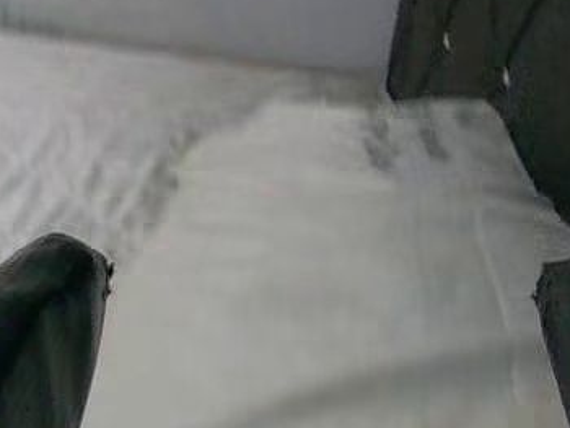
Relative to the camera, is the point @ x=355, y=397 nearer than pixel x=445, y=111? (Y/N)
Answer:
Y
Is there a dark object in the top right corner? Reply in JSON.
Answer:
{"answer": "yes"}
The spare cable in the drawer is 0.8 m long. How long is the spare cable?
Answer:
0.8 m
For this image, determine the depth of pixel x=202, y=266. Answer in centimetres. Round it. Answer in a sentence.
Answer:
It's roughly 35 cm from the lens.
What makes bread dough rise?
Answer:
Yeast
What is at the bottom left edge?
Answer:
A dark gripper finger
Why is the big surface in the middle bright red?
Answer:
It isn't red; it's a whitish grey.
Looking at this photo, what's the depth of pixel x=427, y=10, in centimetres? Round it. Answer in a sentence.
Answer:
The depth is 108 cm.
